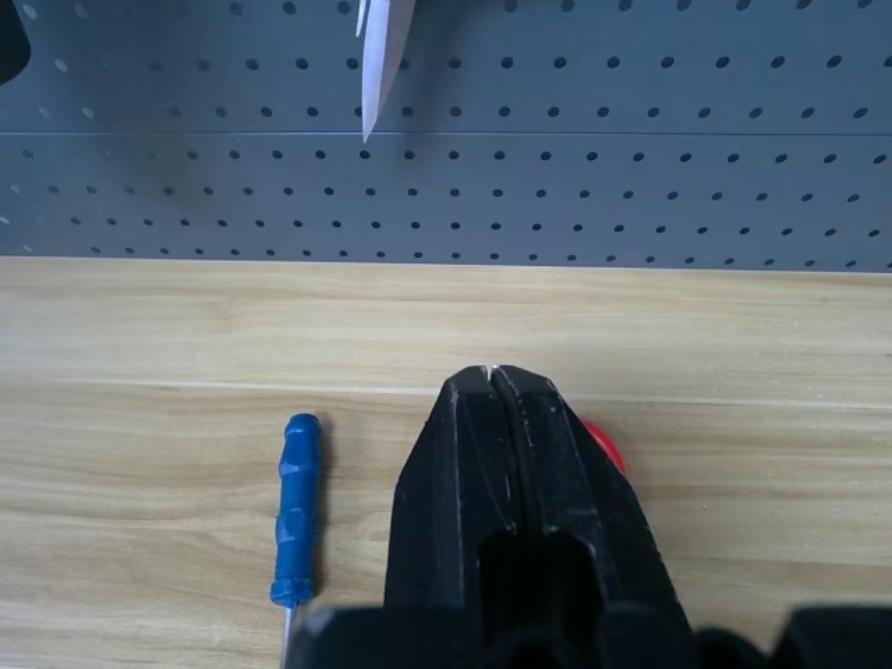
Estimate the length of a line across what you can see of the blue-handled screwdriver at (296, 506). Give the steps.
Actual size ~ 9.1 cm
Edges: (290, 632), (301, 415)
Size in pixels = sqrt((301 - 290)**2 + (632 - 415)**2) = 217 px
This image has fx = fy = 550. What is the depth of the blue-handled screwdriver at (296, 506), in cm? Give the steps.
Depth = focal length * actual size / size in pixels = 550 * 9.1 / 217 = 23.1 cm
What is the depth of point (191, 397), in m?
0.290
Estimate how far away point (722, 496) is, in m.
0.246
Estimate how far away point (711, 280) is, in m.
0.331
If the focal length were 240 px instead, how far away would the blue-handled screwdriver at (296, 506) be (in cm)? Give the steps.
Depth = focal length * actual size / size in pixels = 240 * 9.1 / 217 = 10.1 cm
